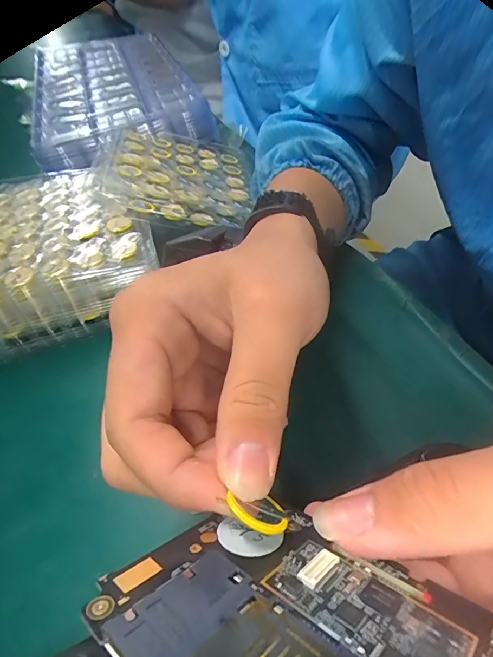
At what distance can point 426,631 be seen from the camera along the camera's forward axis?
8.7 cm

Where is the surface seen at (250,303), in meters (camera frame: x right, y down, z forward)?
(0.001, -0.009, 0.142)

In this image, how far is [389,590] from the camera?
0.10 m

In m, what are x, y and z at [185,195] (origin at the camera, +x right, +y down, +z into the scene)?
(-0.053, -0.114, 0.334)

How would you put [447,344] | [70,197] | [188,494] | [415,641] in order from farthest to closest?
[70,197]
[447,344]
[188,494]
[415,641]

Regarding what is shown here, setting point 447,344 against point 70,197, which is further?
point 70,197

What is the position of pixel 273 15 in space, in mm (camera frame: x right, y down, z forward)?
(33, -380, 473)

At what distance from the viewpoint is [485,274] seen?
37.3 centimetres

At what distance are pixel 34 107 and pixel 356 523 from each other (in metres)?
0.58

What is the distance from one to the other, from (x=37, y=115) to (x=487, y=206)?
49.9 cm

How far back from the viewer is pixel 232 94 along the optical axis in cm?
61.4

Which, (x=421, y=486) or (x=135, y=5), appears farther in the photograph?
(x=135, y=5)

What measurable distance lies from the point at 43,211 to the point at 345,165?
10.03 inches

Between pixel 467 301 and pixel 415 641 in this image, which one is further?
pixel 467 301

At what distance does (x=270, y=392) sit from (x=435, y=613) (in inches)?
2.80

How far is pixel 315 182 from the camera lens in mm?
298

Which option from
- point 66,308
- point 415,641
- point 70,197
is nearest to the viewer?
point 415,641

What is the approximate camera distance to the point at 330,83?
12.67 inches

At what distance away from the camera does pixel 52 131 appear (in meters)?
0.46

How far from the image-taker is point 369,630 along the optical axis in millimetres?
87

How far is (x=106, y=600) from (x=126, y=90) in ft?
1.92

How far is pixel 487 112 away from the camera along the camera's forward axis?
0.24 meters

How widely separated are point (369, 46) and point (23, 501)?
0.38 metres
